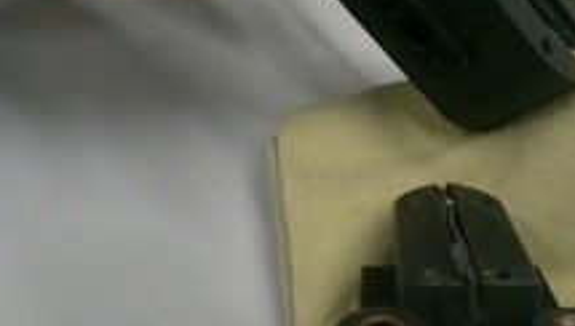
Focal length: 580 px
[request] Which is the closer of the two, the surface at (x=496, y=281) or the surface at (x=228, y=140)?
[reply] the surface at (x=496, y=281)
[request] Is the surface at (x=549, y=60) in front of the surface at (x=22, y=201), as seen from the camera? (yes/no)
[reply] yes
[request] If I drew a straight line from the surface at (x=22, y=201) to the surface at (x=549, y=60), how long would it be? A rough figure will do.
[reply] 121 millimetres
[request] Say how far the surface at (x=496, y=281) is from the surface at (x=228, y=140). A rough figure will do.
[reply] 90 millimetres
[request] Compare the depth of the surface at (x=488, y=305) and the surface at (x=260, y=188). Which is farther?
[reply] the surface at (x=260, y=188)
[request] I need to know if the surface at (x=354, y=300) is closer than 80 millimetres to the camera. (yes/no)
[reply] no
